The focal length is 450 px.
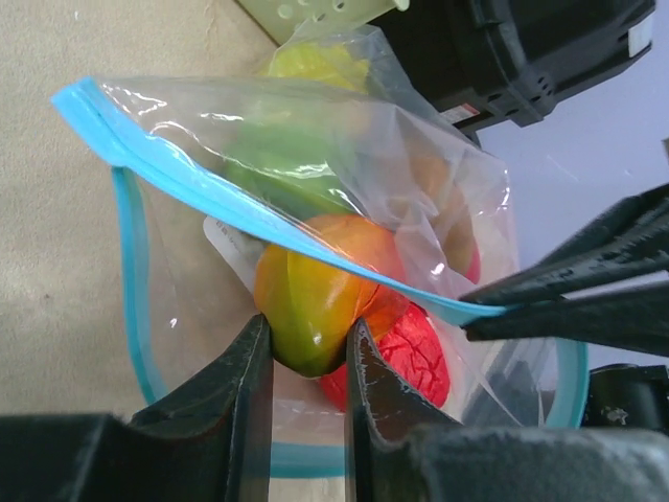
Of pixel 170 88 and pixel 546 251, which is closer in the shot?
pixel 170 88

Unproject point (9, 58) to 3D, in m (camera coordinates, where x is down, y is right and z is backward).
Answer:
(-0.069, -0.115, -0.159)

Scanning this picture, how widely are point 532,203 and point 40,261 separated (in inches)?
26.85

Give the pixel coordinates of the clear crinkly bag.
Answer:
[389, 157]

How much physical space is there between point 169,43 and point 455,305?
0.193m

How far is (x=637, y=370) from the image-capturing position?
1.278 ft

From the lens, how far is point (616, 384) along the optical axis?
0.391 meters

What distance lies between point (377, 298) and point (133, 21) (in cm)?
17.3

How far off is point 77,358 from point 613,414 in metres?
0.415

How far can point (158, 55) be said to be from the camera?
21.4cm

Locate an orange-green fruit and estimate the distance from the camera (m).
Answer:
[315, 303], 0.129 m

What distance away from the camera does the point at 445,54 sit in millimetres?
345

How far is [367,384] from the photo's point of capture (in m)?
0.090

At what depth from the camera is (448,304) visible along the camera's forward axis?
4.77 inches

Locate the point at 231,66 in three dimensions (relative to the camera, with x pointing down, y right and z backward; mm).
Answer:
(-105, -59, -257)

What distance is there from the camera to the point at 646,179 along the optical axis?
0.611m

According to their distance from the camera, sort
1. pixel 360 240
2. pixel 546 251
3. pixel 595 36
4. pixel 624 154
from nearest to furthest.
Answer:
pixel 360 240
pixel 595 36
pixel 624 154
pixel 546 251

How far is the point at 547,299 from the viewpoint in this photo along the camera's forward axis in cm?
11.6

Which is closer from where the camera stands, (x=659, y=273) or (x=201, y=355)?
(x=659, y=273)
